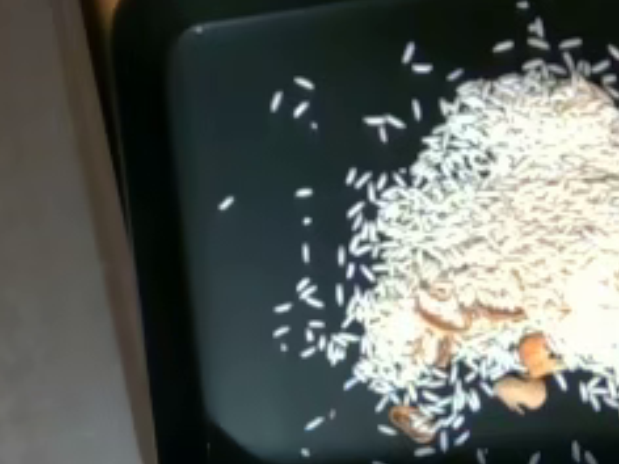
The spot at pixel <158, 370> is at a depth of 27.1 cm.
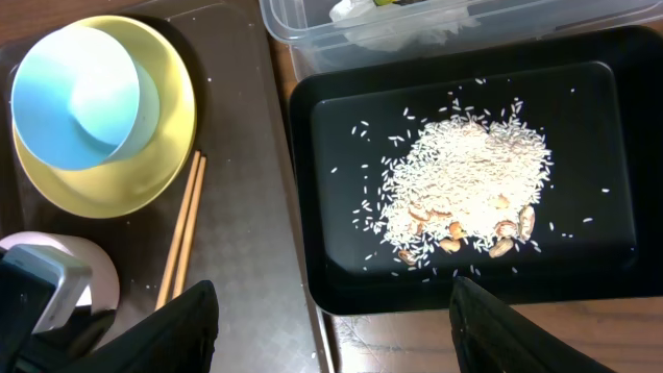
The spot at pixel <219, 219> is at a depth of 30.9 cm.
